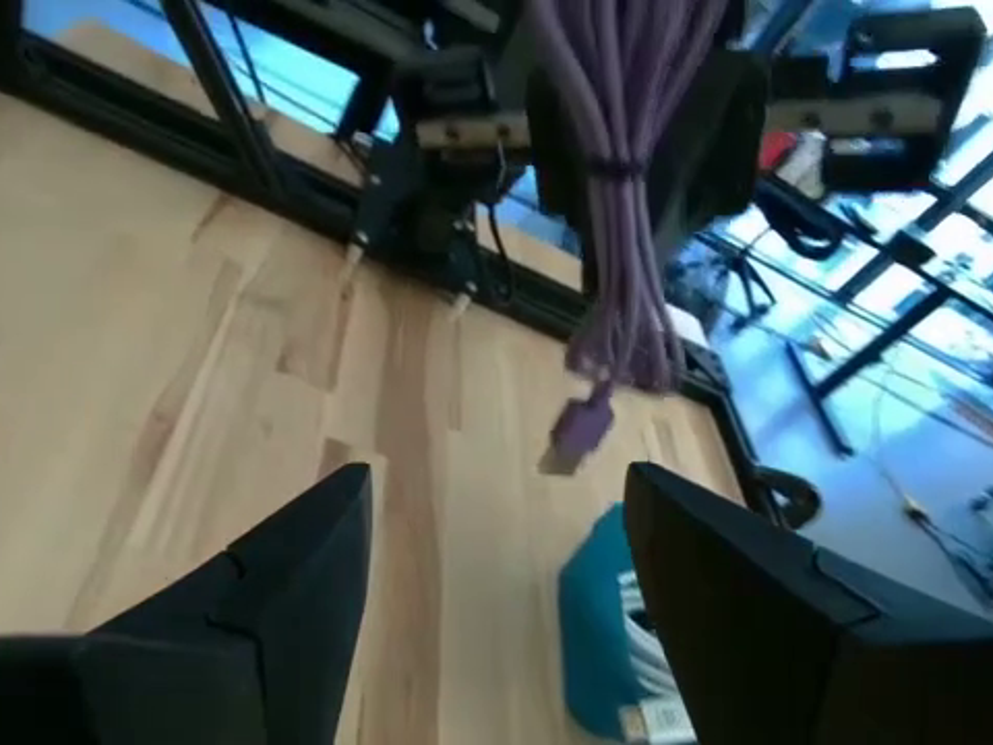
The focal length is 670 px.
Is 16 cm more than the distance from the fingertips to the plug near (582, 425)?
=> Yes.
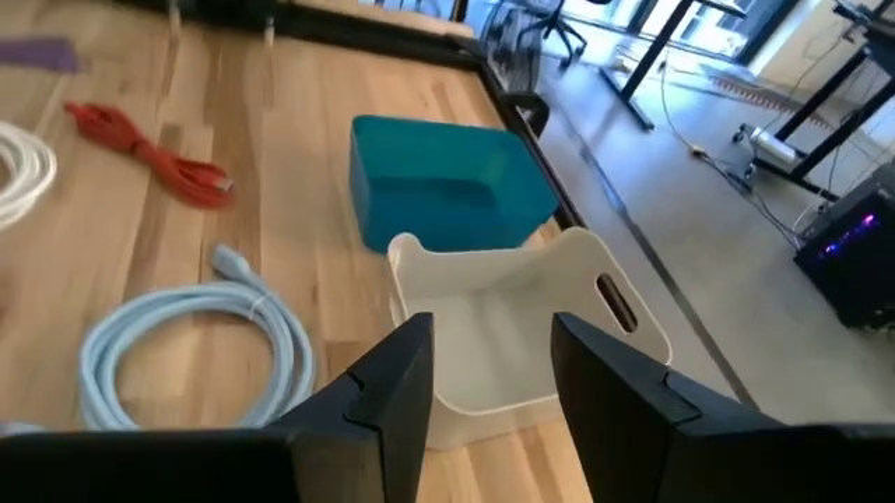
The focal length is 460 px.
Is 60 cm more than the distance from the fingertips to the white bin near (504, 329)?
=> Yes.
